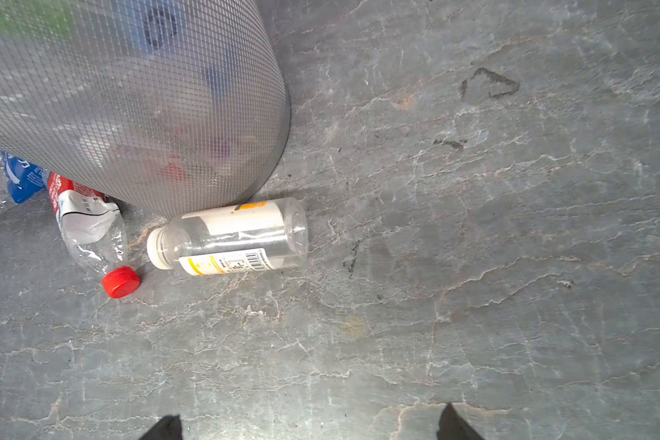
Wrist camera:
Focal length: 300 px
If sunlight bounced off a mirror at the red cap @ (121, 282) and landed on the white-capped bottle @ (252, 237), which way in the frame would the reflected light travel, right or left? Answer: right
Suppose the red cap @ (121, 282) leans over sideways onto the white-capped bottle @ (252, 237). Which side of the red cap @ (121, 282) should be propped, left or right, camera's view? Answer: right
